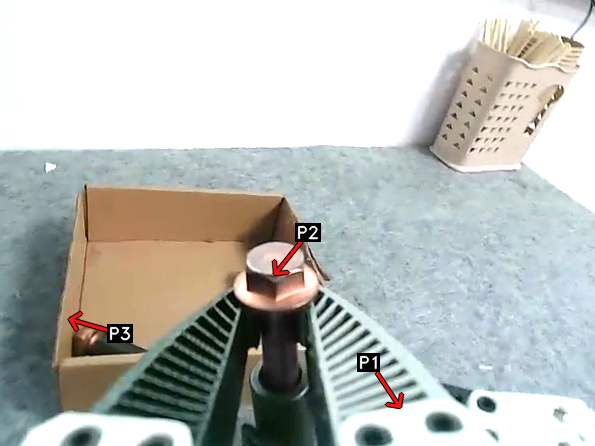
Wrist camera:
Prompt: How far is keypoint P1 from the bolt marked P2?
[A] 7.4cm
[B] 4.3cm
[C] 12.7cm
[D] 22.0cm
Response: B

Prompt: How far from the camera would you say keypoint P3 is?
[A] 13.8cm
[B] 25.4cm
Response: B

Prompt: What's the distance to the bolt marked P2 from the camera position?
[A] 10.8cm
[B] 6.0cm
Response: A

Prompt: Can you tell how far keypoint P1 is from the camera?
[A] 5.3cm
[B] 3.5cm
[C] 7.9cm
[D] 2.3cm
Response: C

